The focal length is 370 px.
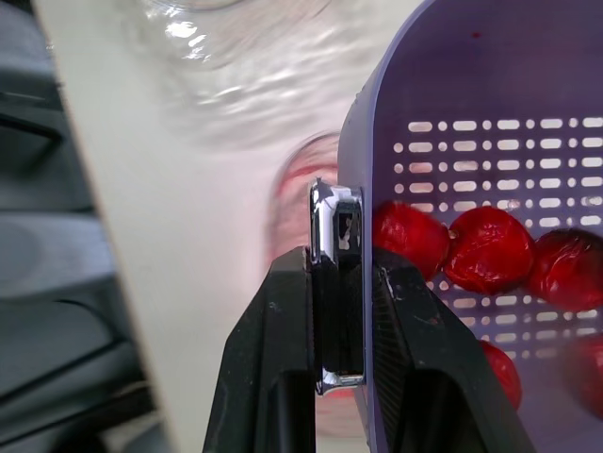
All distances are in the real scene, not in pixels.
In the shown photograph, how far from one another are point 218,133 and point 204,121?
0.012m

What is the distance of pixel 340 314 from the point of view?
77mm

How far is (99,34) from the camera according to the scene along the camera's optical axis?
0.792 ft

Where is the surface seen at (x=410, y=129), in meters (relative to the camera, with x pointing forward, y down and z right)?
(0.133, -0.035, 0.039)

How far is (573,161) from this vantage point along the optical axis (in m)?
0.142

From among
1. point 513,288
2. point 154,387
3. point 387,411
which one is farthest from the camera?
point 154,387

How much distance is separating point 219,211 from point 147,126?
2.88 inches

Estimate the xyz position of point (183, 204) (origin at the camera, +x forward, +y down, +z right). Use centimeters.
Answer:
(24.1, -1.4, -7.8)

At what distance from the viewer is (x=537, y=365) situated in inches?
5.49

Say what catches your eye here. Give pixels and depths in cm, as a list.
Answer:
- cherries [491, 250]: 12.4 cm
- chrome handle [334, 274]: 7.7 cm

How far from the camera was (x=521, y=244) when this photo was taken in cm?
12.5

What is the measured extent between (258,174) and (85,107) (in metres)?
0.120

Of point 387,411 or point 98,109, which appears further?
point 98,109

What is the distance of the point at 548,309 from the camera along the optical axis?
141mm

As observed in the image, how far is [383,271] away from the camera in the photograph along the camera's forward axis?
0.249 feet

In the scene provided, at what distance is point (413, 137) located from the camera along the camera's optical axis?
0.438 ft

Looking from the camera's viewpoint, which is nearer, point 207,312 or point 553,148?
point 553,148

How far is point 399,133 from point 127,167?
0.598ft
